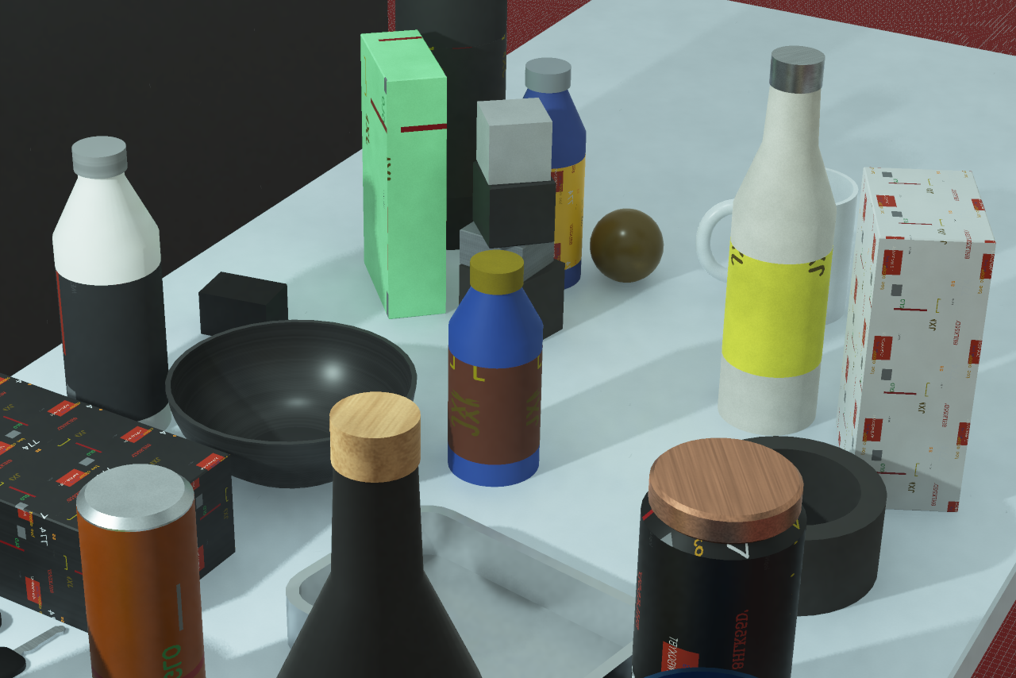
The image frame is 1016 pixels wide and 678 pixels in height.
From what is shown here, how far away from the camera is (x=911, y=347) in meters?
1.155

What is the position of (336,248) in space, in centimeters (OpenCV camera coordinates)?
(-12.0, -6.3, 148.5)

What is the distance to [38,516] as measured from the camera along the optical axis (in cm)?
107.1

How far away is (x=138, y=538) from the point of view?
3.100 feet

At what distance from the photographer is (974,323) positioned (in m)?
1.146

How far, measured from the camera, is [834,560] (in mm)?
1102

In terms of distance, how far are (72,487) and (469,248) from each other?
0.352 m

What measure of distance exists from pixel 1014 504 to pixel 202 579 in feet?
1.512

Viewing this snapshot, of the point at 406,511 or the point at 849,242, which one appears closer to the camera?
the point at 406,511

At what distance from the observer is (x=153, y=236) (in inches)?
47.67

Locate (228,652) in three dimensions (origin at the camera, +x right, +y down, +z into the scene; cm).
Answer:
(-14.2, 15.9, 107.8)

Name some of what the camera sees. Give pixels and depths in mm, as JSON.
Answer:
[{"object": "bowl", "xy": [280, 394], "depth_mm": 1278}, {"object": "cube", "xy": [513, 211], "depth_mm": 1316}]

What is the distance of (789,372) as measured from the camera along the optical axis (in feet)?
4.117

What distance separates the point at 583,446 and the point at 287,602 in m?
0.255

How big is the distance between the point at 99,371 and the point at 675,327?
1.261 ft

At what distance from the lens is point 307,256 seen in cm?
147.4

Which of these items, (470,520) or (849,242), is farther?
(849,242)
